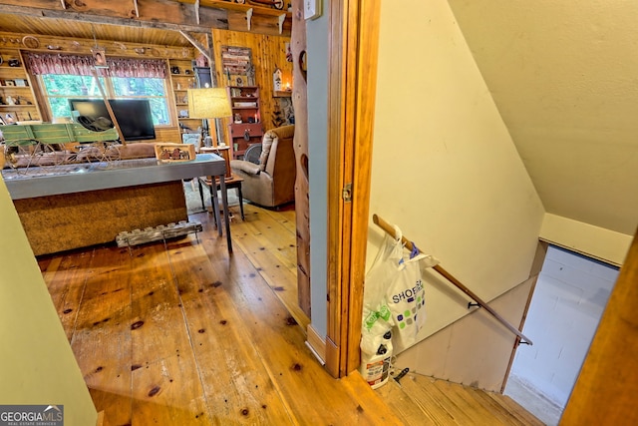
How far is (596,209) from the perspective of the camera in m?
1.88

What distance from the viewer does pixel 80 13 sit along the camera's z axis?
140 inches

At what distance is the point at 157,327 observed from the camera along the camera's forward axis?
65.0 inches

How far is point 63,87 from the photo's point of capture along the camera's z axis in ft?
20.8

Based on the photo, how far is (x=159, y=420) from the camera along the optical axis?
3.78ft

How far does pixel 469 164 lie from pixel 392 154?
0.59 meters

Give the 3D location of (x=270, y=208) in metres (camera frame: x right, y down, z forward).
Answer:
(-0.61, -0.06, 3.65)

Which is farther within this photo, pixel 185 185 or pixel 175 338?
pixel 185 185

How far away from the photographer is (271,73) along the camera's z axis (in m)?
5.91

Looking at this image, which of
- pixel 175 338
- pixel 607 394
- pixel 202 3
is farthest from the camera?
pixel 202 3

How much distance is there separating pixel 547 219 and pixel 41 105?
897 centimetres

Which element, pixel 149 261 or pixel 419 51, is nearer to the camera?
pixel 419 51

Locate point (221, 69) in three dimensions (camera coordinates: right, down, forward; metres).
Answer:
(-1.83, -2.70, 5.43)

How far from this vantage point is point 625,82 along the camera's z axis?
41.5 inches

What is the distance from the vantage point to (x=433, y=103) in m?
1.27

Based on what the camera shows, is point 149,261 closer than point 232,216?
Yes

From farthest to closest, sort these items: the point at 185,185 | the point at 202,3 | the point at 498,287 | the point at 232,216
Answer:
1. the point at 185,185
2. the point at 202,3
3. the point at 232,216
4. the point at 498,287

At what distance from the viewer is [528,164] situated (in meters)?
1.82

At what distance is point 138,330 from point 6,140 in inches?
56.7

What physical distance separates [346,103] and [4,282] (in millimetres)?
1027

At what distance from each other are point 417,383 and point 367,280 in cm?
88

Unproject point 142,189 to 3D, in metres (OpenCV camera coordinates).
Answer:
(-1.57, -0.21, 2.57)

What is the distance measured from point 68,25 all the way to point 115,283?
5.92 m
